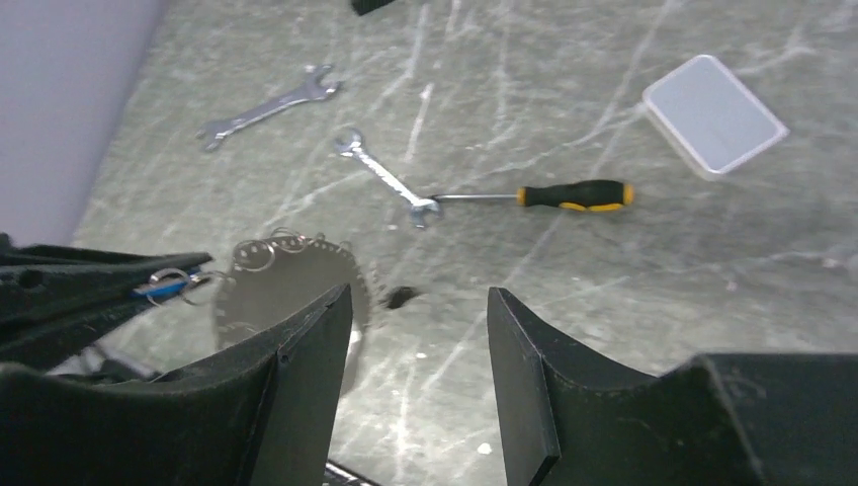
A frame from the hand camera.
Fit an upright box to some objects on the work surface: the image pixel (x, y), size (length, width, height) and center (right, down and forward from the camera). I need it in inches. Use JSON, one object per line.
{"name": "yellow black screwdriver", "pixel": [596, 194], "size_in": [7.1, 1.1, 1.0], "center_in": [4.0, -1.8, 17.0]}

